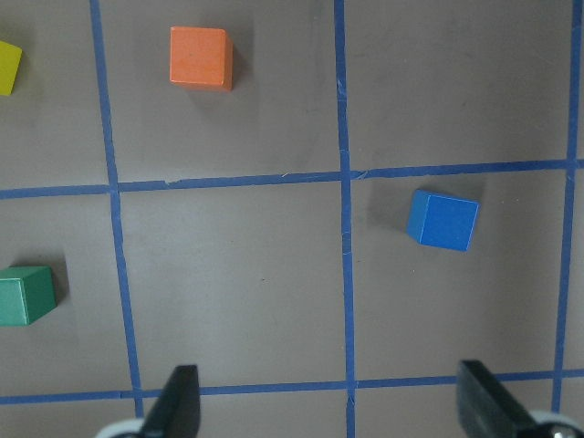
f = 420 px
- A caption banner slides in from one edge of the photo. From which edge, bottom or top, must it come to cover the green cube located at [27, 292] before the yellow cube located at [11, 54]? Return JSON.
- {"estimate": "bottom"}
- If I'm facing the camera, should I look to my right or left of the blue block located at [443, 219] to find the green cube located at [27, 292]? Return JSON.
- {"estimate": "right"}
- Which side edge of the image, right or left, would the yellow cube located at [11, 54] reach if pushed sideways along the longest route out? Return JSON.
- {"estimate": "right"}
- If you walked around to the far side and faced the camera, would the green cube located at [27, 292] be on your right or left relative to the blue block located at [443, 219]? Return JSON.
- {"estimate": "right"}
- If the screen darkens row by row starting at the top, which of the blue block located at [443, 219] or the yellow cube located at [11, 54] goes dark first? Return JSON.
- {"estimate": "the yellow cube"}
